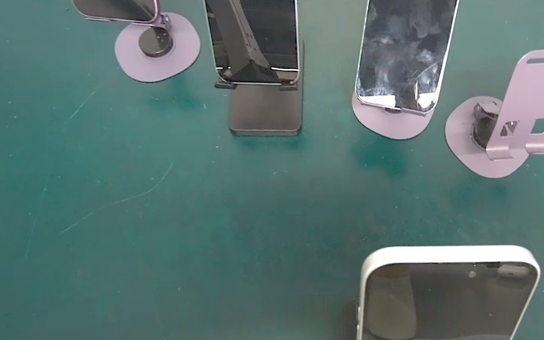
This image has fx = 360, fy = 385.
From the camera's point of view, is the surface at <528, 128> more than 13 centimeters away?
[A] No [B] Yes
B
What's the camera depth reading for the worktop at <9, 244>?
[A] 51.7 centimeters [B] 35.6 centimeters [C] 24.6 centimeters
B
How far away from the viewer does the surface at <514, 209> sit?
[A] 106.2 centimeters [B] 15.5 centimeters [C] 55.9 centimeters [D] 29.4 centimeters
D
